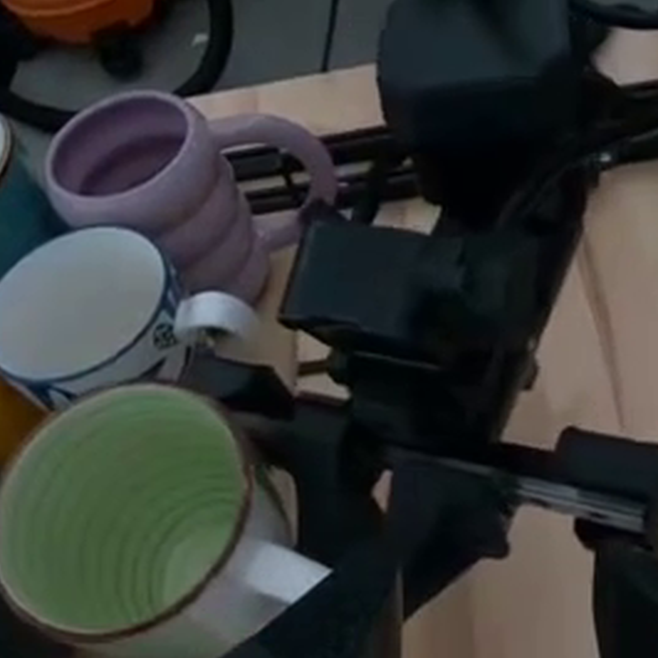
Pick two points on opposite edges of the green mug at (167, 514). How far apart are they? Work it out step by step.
Physical size ~ 8.6 cm
Endpoints: (21, 613), (254, 457)
Apparent size = sqrt((254 - 21)**2 + (613 - 457)**2) = 280 px
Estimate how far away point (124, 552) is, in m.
0.274
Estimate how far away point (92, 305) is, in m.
0.332
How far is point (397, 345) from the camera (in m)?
0.243
